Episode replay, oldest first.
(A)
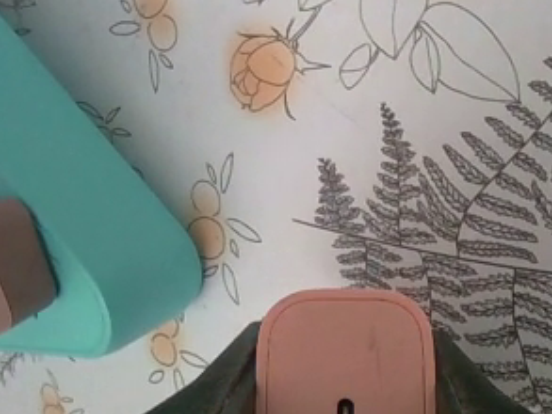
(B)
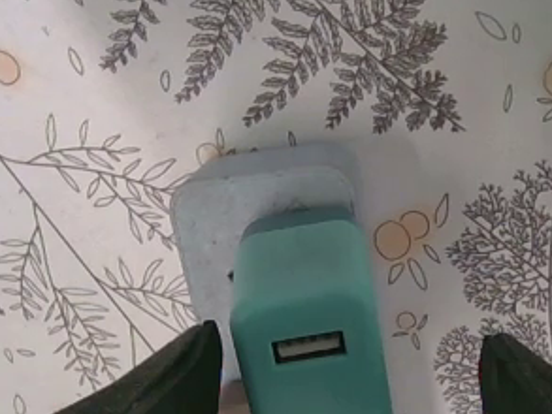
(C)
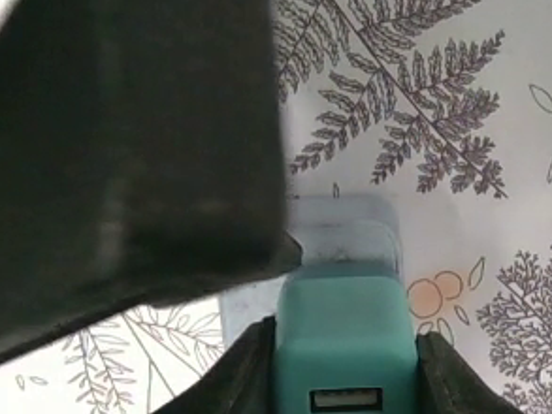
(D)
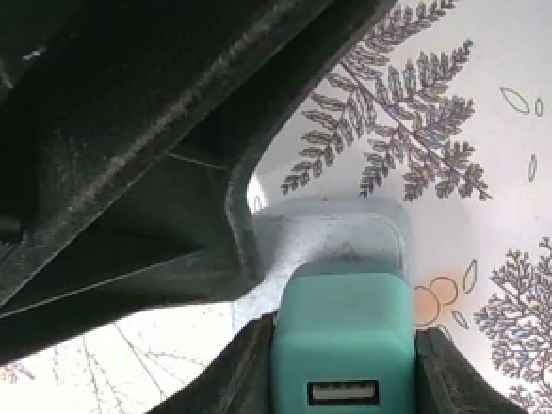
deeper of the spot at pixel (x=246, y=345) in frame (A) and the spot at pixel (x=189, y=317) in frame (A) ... The spot at pixel (x=189, y=317) in frame (A).
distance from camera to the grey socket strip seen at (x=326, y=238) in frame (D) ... 17 cm.
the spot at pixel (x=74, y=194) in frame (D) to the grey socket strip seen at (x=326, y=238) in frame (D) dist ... 9 cm.
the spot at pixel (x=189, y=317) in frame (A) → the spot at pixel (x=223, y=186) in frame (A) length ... 4 cm.
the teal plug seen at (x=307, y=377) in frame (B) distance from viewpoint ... 13 cm.
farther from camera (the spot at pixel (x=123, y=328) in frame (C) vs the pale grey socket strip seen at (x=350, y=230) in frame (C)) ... The spot at pixel (x=123, y=328) in frame (C).
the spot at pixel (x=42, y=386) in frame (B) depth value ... 23 cm.
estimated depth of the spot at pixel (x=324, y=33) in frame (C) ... 18 cm.
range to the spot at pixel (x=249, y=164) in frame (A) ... 18 cm.
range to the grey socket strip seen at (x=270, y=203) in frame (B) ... 17 cm.
